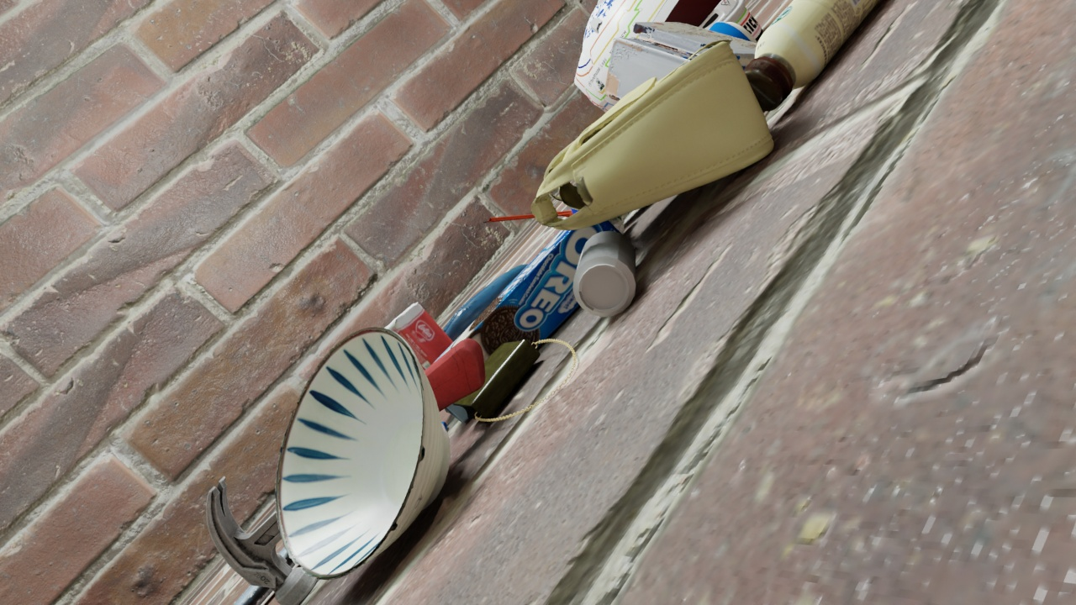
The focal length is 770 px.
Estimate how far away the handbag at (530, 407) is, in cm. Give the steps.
Endpoints: (558, 338), (490, 423)
True size ~ 8.4 cm
Size in pixels = sqrt((558 - 490)**2 + (423 - 338)**2) = 109 px
Depth = focal length * true size / size in pixels = 770 * 8.4 / 109 = 59.3 cm
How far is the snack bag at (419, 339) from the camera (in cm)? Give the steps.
Endpoints: (400, 313), (439, 356)
True size ~ 6.0 cm
Size in pixels = sqrt((439 - 400)**2 + (356 - 313)**2) = 58 px
Depth = focal length * true size / size in pixels = 770 * 6.0 / 58 = 79.7 cm
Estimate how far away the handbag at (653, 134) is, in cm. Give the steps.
Endpoints: (531, 209), (756, 96)
True size ~ 20.7 cm
Size in pixels = sqrt((756 - 531)**2 + (209 - 96)**2) = 252 px
Depth = focal length * true size / size in pixels = 770 * 20.7 / 252 = 63.2 cm
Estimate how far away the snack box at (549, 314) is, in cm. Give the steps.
Endpoints: (618, 218), (456, 418)
True size ~ 23.8 cm
Size in pixels = sqrt((618 - 456)**2 + (418 - 218)**2) = 257 px
Depth = focal length * true size / size in pixels = 770 * 23.8 / 257 = 71.3 cm
